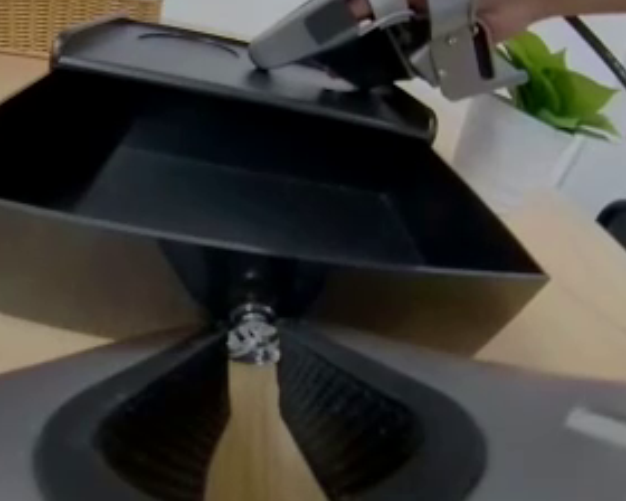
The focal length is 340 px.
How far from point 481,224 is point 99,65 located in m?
0.217

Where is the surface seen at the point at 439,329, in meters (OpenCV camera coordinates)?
(0.054, 0.035, 0.150)

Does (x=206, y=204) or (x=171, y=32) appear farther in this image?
(x=171, y=32)

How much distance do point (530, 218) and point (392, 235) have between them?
0.706 feet

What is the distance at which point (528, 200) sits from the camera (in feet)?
1.041

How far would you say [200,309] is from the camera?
0.117 metres

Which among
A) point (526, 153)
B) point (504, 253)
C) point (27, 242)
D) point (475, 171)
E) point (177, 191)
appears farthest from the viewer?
point (475, 171)

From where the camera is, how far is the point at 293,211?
209 millimetres

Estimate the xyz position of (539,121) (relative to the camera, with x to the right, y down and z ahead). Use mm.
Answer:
(192, -94, 249)

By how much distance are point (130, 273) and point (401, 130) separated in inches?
7.10

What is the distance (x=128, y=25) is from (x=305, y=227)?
0.215m

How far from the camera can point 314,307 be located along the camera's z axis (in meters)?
0.125

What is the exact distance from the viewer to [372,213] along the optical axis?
0.235m

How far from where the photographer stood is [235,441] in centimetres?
11.1

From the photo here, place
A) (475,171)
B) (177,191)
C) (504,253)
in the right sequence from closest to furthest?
(504,253)
(177,191)
(475,171)

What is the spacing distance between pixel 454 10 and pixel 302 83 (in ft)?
0.348

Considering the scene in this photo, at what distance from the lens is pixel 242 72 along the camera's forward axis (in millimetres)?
191

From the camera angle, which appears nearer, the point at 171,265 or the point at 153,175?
the point at 171,265

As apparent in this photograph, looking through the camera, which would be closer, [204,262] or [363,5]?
[204,262]

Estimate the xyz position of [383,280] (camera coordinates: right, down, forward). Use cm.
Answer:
(2.5, 1.1, 12.4)

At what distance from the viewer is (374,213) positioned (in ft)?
0.774

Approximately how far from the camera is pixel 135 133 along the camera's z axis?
0.179 metres

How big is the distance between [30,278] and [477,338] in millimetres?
186
